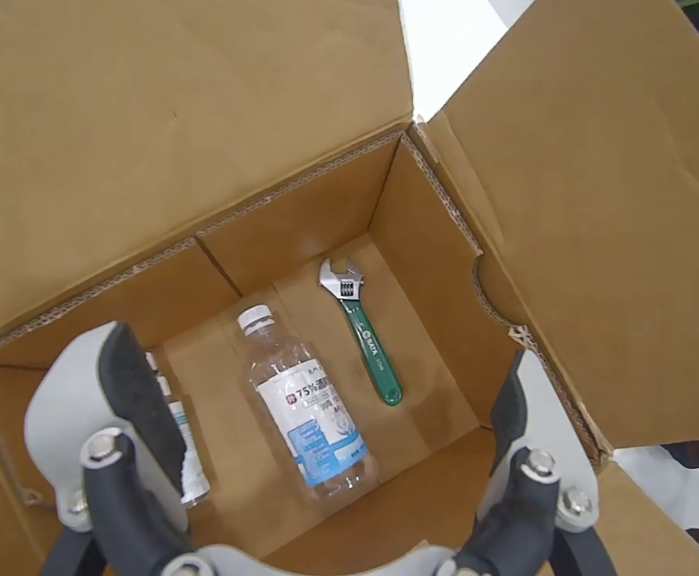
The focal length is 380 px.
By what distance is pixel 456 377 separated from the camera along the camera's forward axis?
30.5 centimetres

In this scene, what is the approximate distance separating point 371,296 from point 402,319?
0.032m

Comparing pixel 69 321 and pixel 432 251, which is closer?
pixel 69 321

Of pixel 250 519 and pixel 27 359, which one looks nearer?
pixel 27 359

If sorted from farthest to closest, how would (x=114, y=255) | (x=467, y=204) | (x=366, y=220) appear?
(x=366, y=220) > (x=467, y=204) > (x=114, y=255)

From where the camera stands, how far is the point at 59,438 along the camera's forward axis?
7.6 centimetres

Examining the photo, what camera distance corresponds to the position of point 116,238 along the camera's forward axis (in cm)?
17.1

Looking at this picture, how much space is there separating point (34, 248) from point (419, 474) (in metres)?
0.276

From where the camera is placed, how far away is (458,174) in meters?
0.224

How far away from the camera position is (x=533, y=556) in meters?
0.062

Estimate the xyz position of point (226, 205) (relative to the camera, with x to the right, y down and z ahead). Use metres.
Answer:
(-0.061, -0.041, 0.187)

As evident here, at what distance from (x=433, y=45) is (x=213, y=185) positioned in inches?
11.20

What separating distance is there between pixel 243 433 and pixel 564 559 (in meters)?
0.247

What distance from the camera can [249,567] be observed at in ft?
0.179

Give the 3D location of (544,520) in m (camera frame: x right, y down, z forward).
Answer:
(0.038, 0.045, 0.068)

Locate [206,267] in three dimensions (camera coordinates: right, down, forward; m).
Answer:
(-0.086, -0.012, 0.223)

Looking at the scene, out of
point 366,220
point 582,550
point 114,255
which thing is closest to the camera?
point 582,550

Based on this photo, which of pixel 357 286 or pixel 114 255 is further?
pixel 357 286

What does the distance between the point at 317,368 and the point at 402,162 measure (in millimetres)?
148

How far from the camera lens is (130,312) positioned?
217 mm

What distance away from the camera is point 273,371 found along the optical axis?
10.46 inches

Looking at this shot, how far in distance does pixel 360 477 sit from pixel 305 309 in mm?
137

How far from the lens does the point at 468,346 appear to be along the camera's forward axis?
0.272 metres
